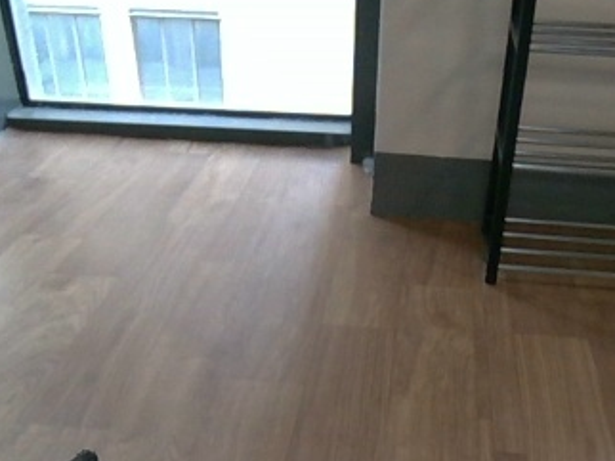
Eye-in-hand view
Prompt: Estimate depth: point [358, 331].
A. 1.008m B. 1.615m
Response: A. 1.008m

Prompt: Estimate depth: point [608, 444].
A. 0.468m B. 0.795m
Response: B. 0.795m

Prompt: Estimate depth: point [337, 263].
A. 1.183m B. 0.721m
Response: A. 1.183m

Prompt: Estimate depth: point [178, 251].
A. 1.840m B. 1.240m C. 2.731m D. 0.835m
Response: B. 1.240m

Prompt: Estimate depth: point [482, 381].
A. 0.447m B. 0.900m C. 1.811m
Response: B. 0.900m

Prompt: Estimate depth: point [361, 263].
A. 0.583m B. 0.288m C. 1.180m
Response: C. 1.180m

